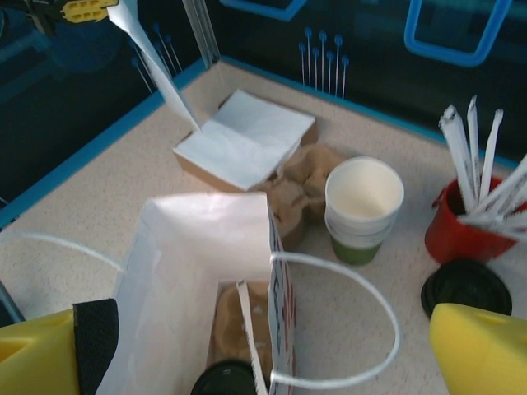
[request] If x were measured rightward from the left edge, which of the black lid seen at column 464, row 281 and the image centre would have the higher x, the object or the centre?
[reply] the object
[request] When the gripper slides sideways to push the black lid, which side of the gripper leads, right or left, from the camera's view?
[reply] right
